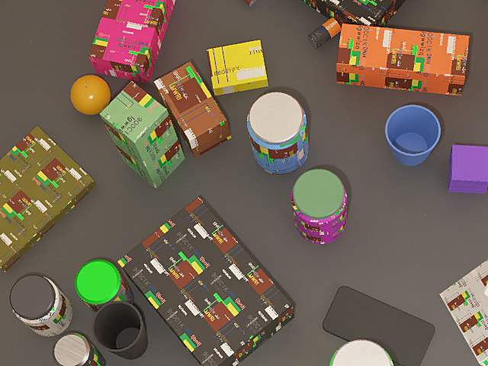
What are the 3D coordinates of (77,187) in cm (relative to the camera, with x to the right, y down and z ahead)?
(-26.1, 0.7, 182.2)

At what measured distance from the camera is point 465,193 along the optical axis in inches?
70.48

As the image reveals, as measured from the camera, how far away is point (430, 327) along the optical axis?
1717mm

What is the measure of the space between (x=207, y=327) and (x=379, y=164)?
385mm

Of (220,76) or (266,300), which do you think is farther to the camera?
(220,76)

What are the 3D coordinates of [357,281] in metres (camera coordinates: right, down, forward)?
(0.172, 0.149, 1.758)

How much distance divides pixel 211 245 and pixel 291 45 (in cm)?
39.1

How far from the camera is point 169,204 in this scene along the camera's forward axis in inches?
71.87

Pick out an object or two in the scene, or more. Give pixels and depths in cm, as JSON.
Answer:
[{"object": "jar", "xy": [41, 305], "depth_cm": 166.6}, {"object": "box", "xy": [207, 287], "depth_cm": 168.7}]

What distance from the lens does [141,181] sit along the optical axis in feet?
6.045

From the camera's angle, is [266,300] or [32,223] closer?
[266,300]

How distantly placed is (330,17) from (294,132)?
28.7 centimetres

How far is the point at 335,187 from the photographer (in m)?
1.673

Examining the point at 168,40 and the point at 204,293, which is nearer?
the point at 204,293

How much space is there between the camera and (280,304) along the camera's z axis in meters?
1.670

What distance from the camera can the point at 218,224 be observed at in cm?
171.8

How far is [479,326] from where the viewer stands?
147.9cm

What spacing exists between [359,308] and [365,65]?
37.4 cm
